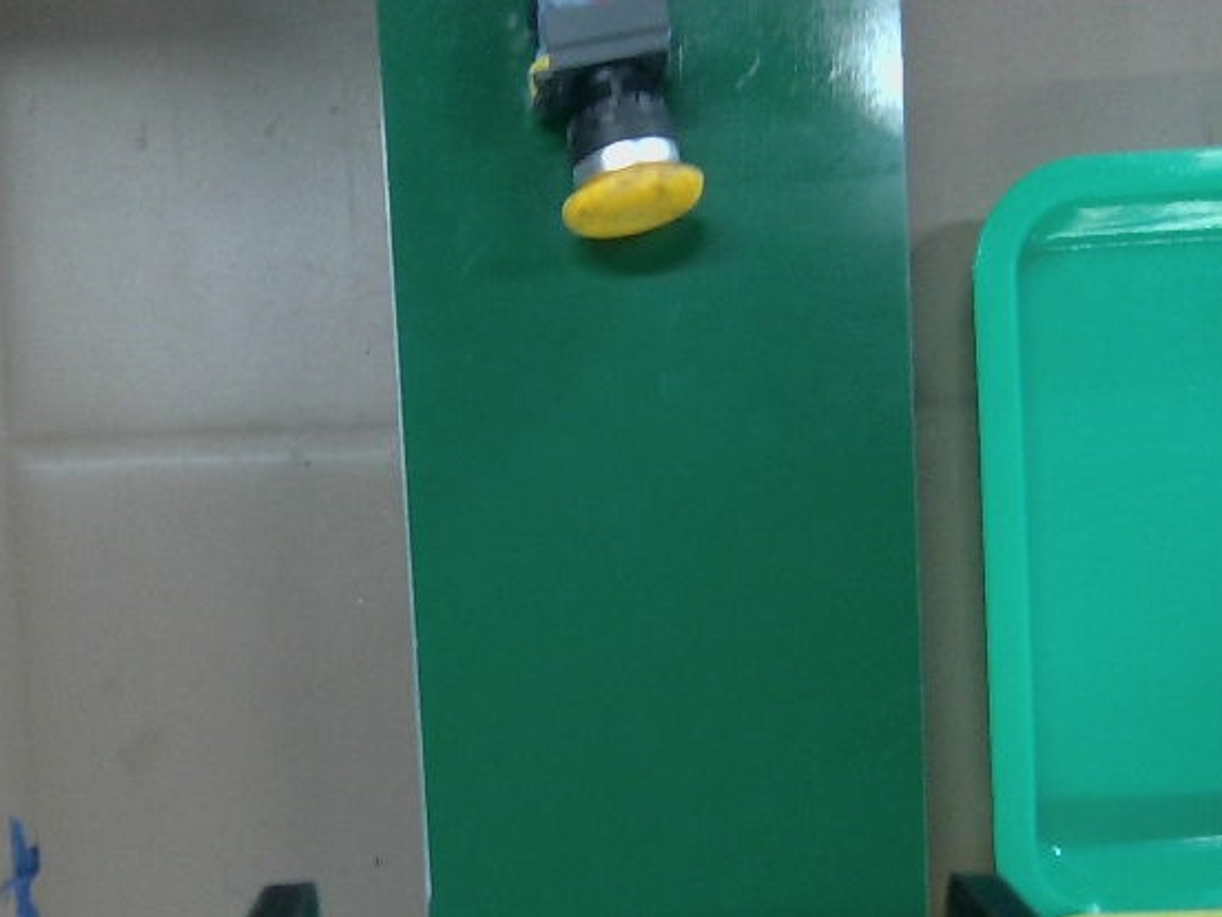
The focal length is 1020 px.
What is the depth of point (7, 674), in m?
0.373
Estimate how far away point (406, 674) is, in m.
0.372
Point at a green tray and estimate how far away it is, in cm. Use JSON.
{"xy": [1114, 266], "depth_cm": 35.8}
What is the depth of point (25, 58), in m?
0.360
